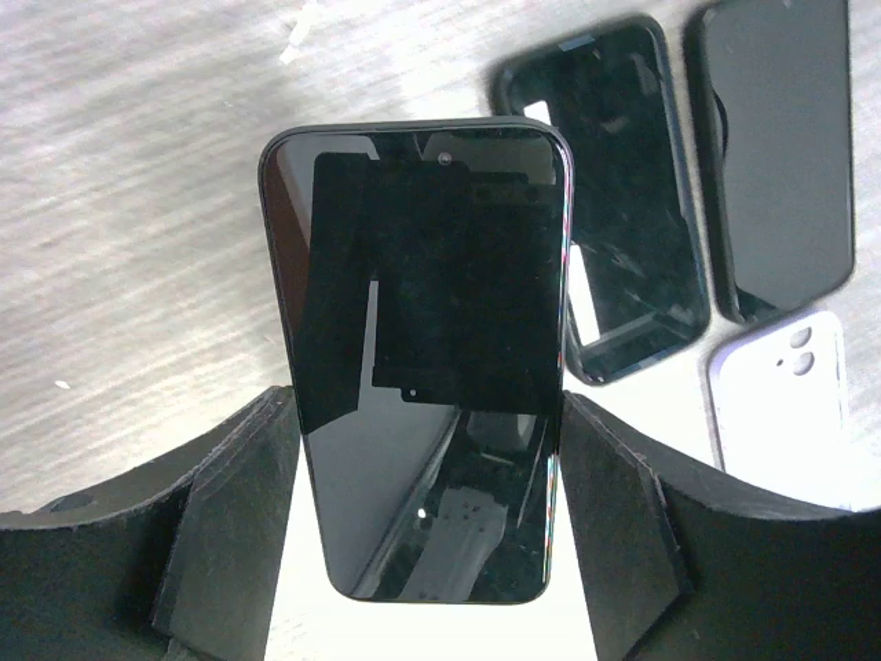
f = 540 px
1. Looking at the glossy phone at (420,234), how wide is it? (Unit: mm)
68
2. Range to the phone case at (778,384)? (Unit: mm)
301
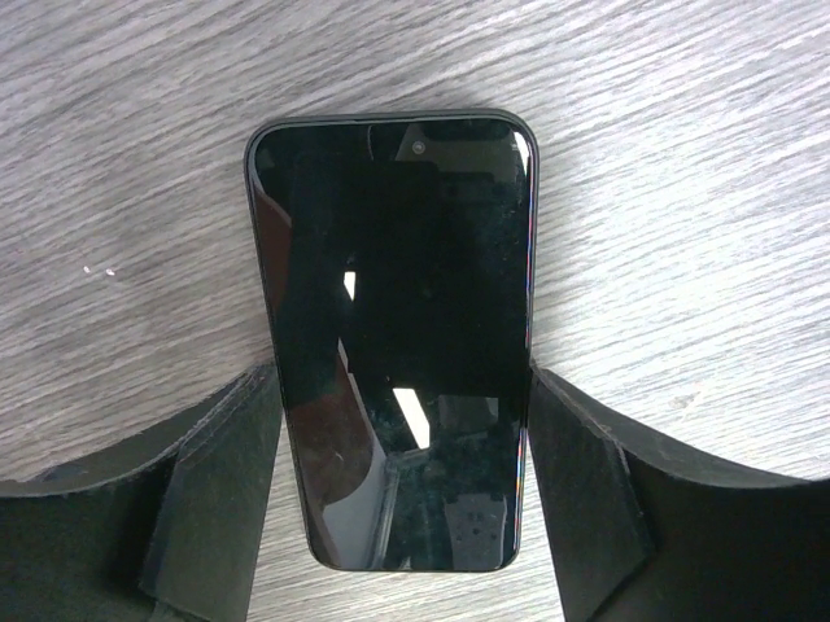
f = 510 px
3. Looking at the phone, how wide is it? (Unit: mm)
69
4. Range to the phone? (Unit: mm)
123
